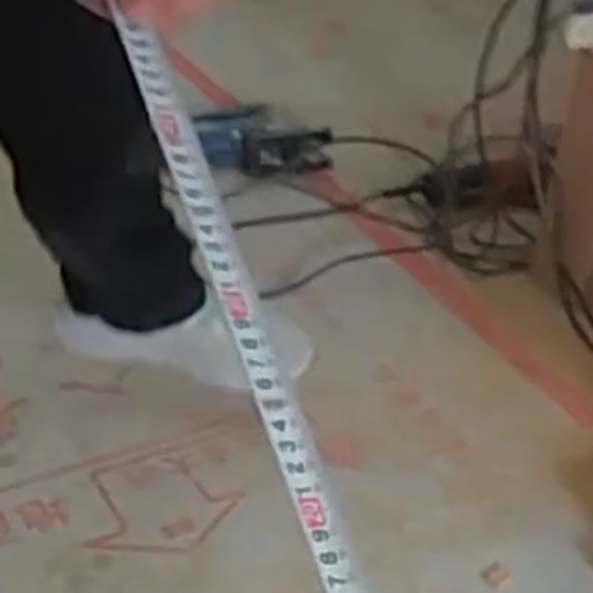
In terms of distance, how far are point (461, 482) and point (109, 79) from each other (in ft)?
1.832

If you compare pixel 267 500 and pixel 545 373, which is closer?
pixel 267 500

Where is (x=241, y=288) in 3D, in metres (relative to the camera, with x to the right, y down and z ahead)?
(-0.024, -0.003, 0.478)

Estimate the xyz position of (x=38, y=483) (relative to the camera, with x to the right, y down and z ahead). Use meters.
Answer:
(-0.269, 0.195, 1.122)

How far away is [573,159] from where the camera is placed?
4.588 ft

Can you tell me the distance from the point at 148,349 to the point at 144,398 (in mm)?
72

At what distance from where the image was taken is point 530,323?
1.411m

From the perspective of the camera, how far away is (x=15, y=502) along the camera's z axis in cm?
110.2

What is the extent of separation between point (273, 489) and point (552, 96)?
0.626m

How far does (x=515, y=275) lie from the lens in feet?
4.767

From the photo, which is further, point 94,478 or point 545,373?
point 545,373

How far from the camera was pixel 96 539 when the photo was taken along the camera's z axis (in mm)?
1080

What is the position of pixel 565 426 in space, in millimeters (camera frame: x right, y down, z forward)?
(318, 153, 1276)

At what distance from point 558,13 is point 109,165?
0.577 metres

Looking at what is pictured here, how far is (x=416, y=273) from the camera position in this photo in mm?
1483

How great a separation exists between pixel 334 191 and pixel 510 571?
0.778 meters

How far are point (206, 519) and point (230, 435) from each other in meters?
0.141

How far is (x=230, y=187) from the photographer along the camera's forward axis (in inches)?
66.42

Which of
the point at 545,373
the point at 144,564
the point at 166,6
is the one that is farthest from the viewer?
the point at 545,373

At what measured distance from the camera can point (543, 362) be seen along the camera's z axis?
1369 mm

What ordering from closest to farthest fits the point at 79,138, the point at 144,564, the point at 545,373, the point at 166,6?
the point at 166,6 → the point at 79,138 → the point at 144,564 → the point at 545,373

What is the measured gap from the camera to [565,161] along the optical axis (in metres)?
1.402
